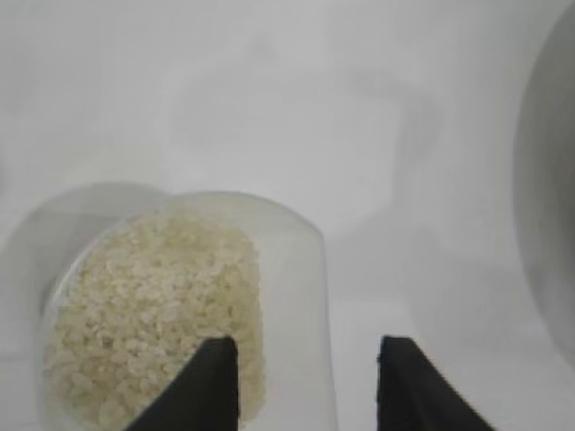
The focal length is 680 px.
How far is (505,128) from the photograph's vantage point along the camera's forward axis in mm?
287

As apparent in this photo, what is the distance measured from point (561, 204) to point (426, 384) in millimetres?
215

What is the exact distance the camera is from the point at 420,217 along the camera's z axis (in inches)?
10.56

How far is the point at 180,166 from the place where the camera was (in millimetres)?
230

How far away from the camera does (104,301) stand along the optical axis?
0.17 metres

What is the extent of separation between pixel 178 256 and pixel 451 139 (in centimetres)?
14.4

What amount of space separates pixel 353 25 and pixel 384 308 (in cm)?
10.9

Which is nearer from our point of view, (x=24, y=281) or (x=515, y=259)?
(x=24, y=281)

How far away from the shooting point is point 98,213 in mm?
218

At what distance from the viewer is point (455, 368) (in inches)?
10.63

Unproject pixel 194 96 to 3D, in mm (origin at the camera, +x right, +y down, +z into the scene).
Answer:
(-32, -40, 234)

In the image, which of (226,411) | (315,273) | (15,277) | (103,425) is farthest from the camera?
(315,273)

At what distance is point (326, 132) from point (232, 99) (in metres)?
0.04

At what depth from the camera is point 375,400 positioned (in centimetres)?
25.5

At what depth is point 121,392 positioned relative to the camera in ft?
0.55

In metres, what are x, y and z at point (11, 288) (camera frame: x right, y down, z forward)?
(-0.082, 0.022, 0.206)

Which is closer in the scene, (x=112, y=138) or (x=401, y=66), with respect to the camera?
(x=112, y=138)

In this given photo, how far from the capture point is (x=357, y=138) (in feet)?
0.85

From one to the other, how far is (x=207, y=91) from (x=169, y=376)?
0.10m

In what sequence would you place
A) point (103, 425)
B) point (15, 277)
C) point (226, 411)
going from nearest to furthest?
point (226, 411)
point (103, 425)
point (15, 277)

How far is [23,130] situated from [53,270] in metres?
0.04

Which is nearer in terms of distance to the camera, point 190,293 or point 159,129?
point 190,293

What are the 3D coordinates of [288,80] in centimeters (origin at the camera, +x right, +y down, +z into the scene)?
(0.1, -4.9, 24.9)
